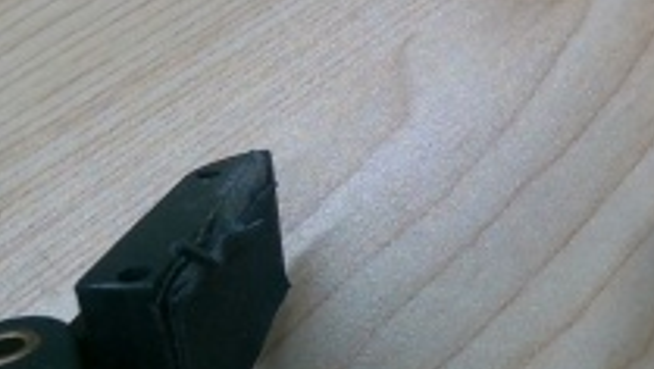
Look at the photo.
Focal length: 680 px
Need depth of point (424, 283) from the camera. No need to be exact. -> approx. 11 centimeters
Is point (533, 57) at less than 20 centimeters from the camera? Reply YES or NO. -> YES
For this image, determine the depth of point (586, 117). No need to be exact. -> approx. 12 centimeters
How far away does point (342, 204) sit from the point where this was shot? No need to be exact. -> approx. 12 centimeters
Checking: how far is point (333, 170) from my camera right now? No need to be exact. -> approx. 12 centimeters
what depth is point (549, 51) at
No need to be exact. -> approx. 12 centimeters
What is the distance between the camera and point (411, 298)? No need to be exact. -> approx. 11 centimeters
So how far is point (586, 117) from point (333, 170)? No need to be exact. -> approx. 5 centimeters
